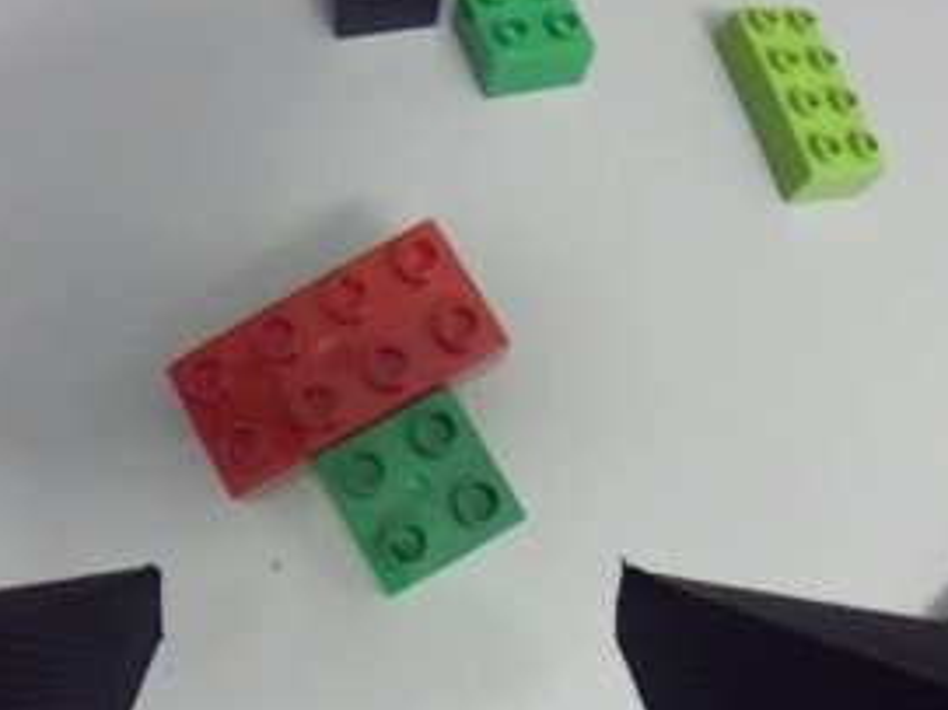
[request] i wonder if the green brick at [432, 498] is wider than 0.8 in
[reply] Yes
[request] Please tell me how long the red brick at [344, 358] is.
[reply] 2.5 in
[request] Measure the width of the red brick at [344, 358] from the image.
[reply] 1.2 in
